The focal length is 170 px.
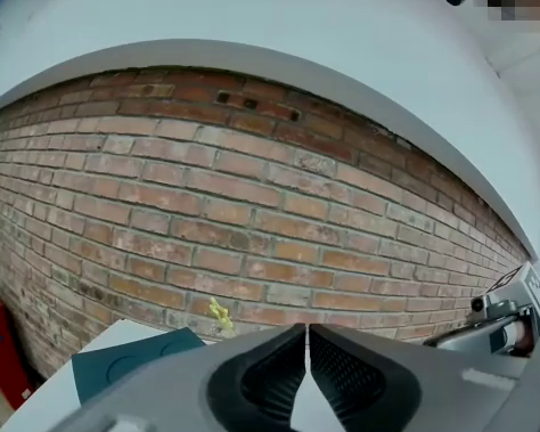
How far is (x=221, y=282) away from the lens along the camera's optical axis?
15.52 inches

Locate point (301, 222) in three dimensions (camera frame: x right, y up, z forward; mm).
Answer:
(76, -16, 418)

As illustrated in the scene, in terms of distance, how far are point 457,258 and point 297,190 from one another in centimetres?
74.7

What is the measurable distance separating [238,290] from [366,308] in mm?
375

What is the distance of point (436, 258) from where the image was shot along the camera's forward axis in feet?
1.445

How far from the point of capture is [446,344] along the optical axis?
7.0cm

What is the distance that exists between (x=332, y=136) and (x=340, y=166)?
0.091 metres

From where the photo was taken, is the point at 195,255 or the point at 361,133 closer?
the point at 195,255

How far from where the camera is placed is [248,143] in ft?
1.397

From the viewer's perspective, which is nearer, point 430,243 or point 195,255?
point 195,255

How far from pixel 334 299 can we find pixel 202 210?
0.408 meters

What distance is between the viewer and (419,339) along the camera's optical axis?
1.361ft

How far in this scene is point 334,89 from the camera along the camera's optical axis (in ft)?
1.177

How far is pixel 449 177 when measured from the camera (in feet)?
1.536

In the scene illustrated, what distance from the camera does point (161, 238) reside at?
1.295ft

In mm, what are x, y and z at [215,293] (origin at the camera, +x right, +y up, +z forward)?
(-137, -183, 391)

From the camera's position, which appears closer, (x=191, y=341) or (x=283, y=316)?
(x=191, y=341)

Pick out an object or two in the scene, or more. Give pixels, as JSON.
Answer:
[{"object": "star", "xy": [218, 315]}]
